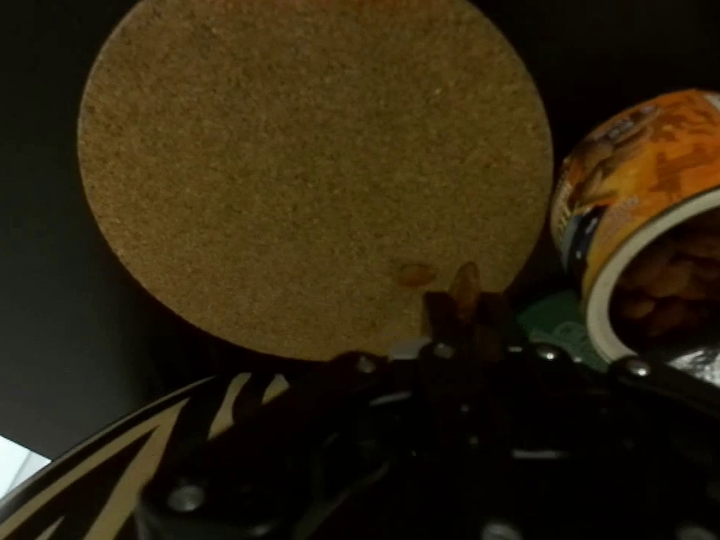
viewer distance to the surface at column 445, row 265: 0.230 metres
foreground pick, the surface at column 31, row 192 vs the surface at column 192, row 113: the surface at column 192, row 113
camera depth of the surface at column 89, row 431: 0.336 metres
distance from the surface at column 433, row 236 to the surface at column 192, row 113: 0.101 metres
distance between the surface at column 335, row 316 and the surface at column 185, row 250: 0.072 metres
